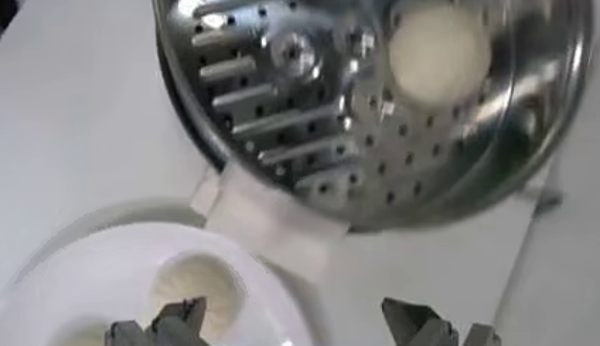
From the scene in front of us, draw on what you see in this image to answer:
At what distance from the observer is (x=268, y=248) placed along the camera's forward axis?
48.4cm

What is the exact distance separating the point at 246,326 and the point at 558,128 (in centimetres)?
32.6

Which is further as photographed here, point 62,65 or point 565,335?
point 565,335

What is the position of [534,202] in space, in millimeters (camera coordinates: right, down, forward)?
(283, 36, 579)

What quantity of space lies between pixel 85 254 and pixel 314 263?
0.230 meters

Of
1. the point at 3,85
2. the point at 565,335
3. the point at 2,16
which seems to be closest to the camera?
the point at 3,85

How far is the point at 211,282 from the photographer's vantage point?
0.449 m

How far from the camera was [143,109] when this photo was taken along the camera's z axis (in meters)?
0.473

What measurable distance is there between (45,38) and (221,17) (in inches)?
8.36

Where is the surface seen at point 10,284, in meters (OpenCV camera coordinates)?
(-0.271, 0.103, 0.412)

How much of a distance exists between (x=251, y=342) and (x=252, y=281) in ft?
0.200

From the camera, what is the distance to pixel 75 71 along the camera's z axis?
46.1 cm

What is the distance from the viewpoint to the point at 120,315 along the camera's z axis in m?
0.430

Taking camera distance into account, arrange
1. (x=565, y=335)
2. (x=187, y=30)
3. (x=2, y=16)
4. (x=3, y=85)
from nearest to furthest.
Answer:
(x=187, y=30) < (x=3, y=85) < (x=565, y=335) < (x=2, y=16)

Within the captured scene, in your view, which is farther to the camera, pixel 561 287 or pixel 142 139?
pixel 561 287

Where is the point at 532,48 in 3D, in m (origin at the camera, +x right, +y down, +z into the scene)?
(0.192, -0.102, 0.404)

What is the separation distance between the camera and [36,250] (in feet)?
1.390

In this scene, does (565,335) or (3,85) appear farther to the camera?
(565,335)

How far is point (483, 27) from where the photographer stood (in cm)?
41.8

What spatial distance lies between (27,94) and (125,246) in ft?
0.583

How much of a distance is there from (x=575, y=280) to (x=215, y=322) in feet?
1.436

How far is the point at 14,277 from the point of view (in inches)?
16.30

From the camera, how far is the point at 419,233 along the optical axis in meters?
0.536
